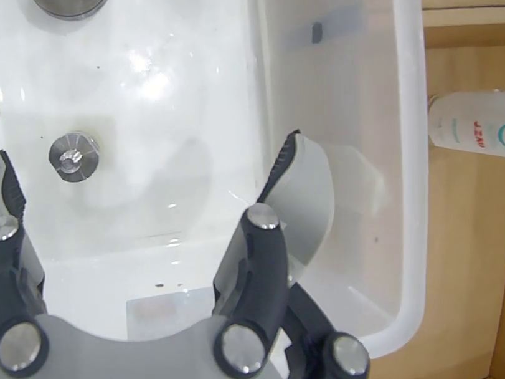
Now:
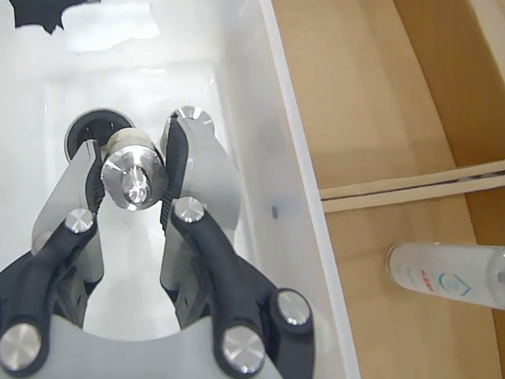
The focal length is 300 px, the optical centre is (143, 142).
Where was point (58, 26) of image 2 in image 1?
out of view
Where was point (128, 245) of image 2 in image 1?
[103, 97]
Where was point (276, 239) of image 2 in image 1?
[309, 76]
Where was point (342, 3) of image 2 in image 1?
out of view
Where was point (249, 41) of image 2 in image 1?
out of view
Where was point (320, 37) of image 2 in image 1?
out of view
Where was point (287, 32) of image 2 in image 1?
out of view
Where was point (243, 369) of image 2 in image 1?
on the gripper
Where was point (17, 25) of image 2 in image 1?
out of view
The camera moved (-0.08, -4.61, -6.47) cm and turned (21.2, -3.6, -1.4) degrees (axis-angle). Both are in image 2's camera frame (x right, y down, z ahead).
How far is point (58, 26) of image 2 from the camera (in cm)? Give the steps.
Same point in image 1: out of view, so can't triangulate
Depth ≈ 22.4 cm
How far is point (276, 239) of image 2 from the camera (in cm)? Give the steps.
Same point in image 1: (309, 76)
Lens distortion: too large to triangulate
Depth ≈ 20.9 cm
